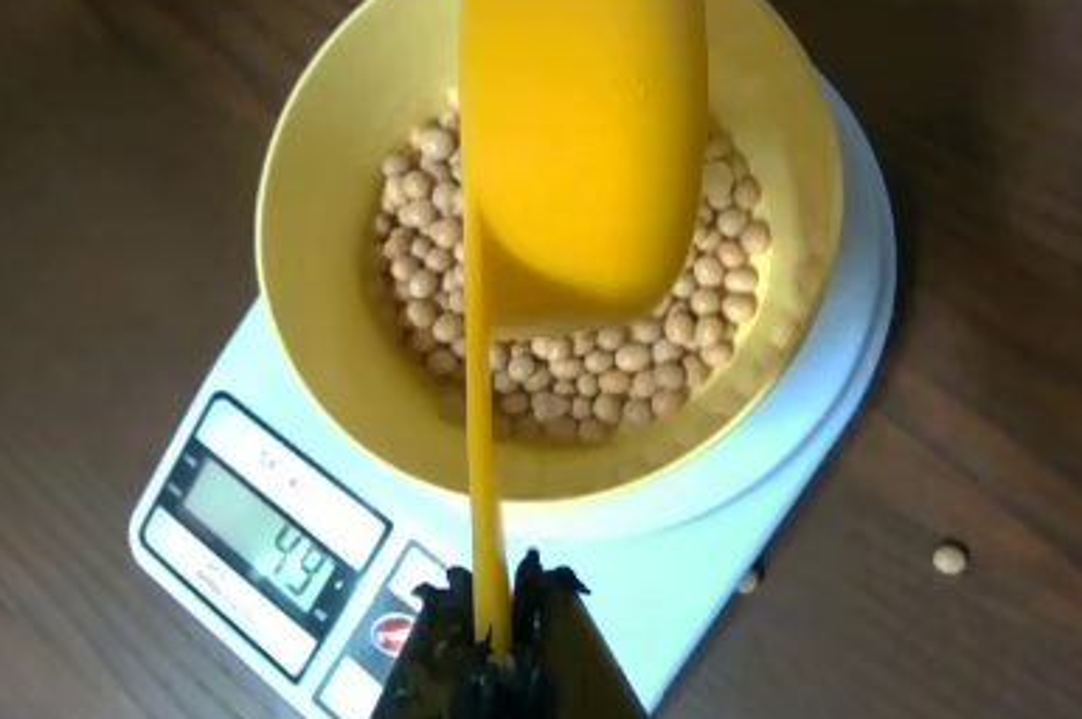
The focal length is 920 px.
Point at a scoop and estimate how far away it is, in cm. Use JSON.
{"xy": [580, 23], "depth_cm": 10.8}
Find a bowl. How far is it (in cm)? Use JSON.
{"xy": [380, 74], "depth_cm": 20.8}
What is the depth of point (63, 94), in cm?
32.6
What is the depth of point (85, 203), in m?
0.32
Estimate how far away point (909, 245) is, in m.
0.24
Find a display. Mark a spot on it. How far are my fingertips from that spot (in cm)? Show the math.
Where the fingertips would meet: at (472, 667), depth ≈ 9.5 cm
Display: at (288, 560), depth ≈ 25.6 cm
Ahead = object depth − fingertip depth = 25.6 − 9.5 = 16.1 cm
Right of the fingertips ≈ -5.2 cm
Down from the fingertips ≈ 2.9 cm
Distance = √(ahead² + right² + down²) = √(16.1² + (-5.2)² + 2.9²) = 17.2 cm
